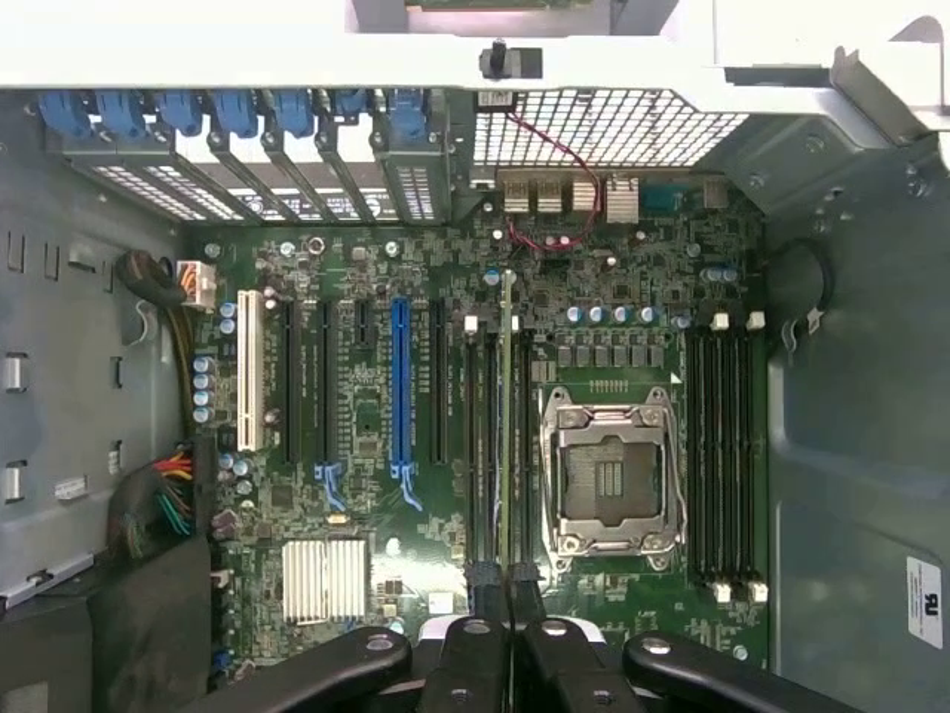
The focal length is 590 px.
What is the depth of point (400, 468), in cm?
31.5
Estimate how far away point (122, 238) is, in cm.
26.9
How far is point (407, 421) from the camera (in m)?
0.320
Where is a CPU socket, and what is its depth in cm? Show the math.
Position in the image: (612, 456)
Edge pixels: (613, 404), (613, 554)
Apparent span = 554 - 404 = 150 px
True span ≈ 8.3 cm
Distance = focal length · true span / apparent span = 590 · 8.3 / 150 = 32.6 cm
